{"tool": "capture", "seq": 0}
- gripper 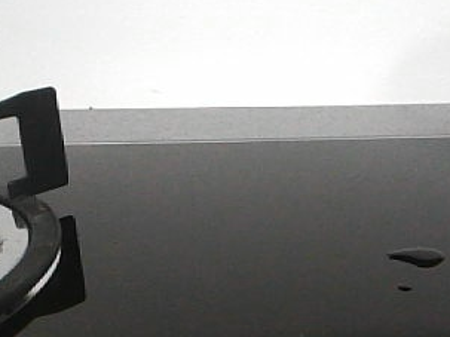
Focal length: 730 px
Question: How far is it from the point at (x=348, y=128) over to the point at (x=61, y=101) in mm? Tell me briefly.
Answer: 208mm

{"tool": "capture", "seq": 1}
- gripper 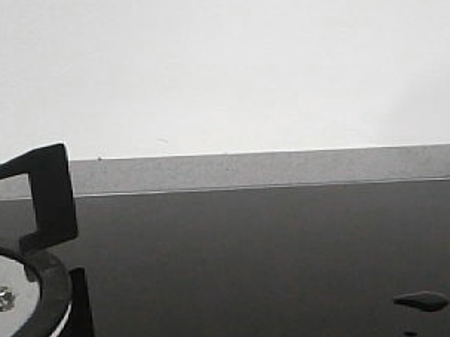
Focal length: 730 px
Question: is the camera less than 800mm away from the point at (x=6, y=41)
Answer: Yes

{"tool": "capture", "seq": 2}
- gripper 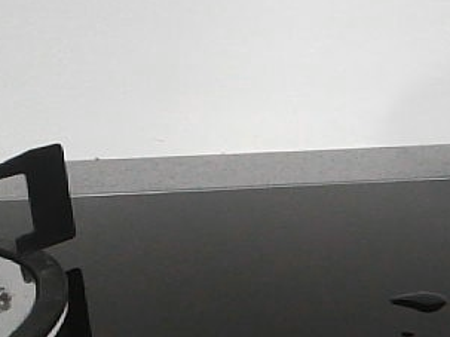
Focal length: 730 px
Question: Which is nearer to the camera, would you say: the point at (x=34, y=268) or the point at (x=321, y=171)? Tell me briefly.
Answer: Looks like the point at (x=34, y=268).

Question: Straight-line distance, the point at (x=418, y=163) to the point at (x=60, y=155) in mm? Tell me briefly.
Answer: Roughly 254mm.

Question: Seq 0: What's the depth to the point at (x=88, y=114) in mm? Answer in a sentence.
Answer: It's about 538mm away.

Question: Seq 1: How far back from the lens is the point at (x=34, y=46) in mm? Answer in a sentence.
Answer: I'd say 535mm.

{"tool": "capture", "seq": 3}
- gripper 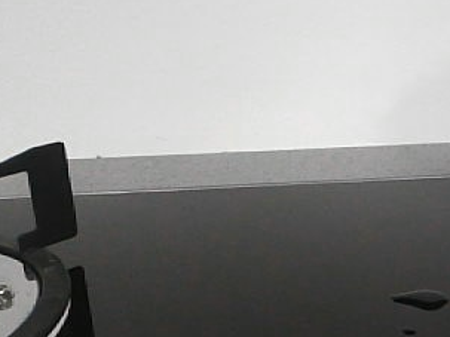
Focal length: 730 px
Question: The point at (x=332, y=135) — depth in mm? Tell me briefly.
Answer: Depth: 548mm.

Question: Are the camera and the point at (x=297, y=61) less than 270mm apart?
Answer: No

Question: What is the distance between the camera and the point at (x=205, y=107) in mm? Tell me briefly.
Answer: Close to 544mm.

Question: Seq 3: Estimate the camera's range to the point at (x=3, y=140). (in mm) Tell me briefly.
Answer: 559mm from the camera.

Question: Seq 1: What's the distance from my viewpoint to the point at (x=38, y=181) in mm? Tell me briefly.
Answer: Estimated at 370mm.

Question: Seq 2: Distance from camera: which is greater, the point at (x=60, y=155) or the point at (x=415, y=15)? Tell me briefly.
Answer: Looks like the point at (x=415, y=15).

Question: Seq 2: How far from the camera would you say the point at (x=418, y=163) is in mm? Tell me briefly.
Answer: Maybe 508mm.

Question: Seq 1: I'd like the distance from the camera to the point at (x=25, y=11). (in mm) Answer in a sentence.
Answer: The point at (x=25, y=11) sits about 526mm away.

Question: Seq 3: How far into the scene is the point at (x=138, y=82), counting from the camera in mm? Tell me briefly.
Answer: Looks like 540mm.

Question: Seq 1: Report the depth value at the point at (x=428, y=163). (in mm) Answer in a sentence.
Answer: Its depth is about 507mm.

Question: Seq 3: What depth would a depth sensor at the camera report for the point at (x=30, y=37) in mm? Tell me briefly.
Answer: 532mm, roughly.

